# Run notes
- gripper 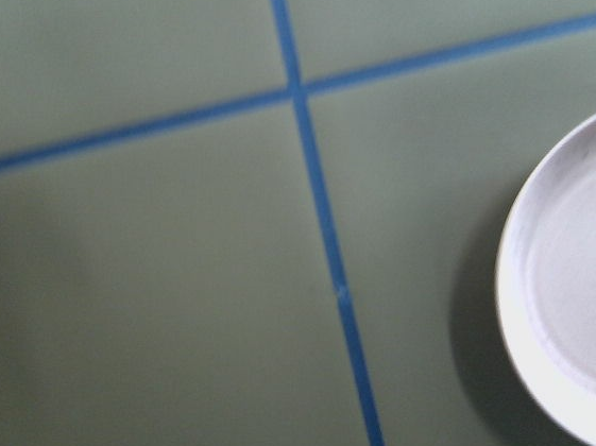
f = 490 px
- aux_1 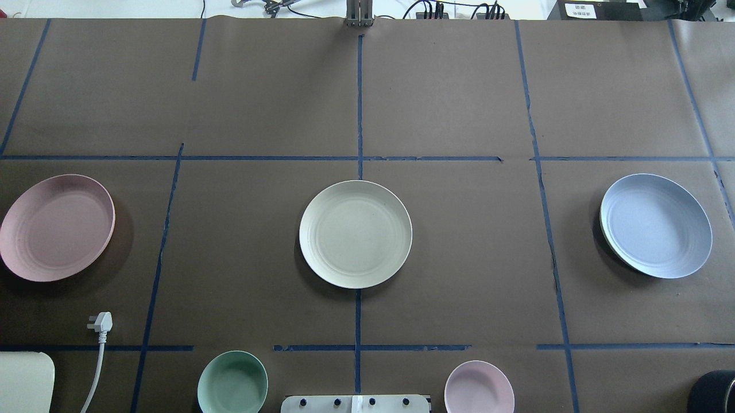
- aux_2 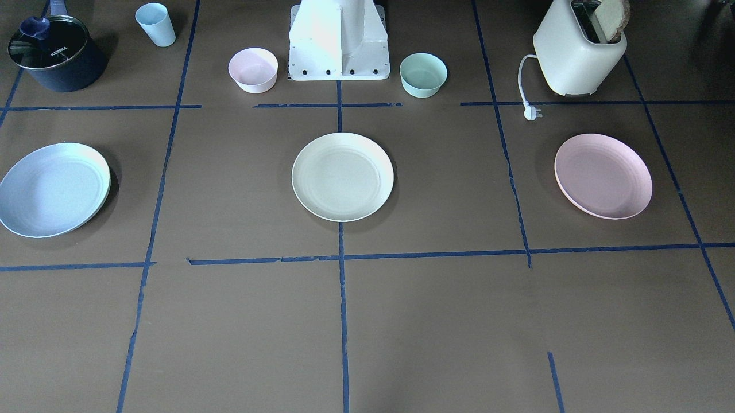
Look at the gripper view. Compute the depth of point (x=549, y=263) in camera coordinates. approx. 33 cm
